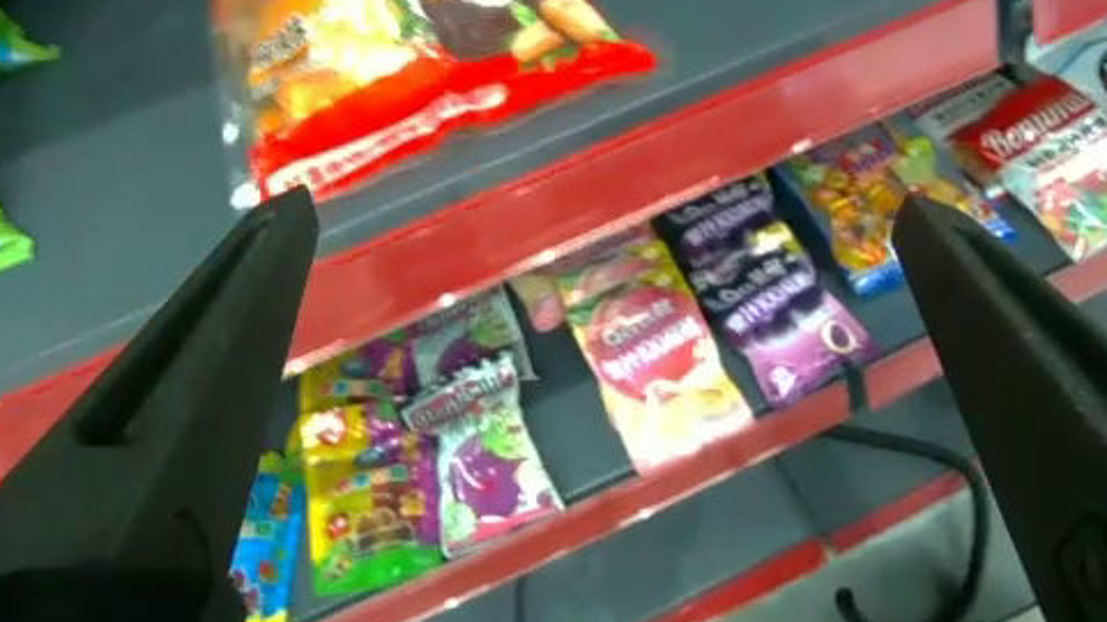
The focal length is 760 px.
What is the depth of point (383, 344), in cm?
75.6
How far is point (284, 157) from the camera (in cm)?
31.6
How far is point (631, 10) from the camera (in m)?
0.36
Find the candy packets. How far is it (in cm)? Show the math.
Position in the image: (670, 353)
Endpoints: (600, 255), (697, 448)
Size in pixels = sqrt((697 - 600)^2 + (448 - 255)^2) = 216 px
Physical size: about 20.1 cm
Depth = focal length * physical size / size in pixels = 760 * 20.1 / 216 = 70.7 cm
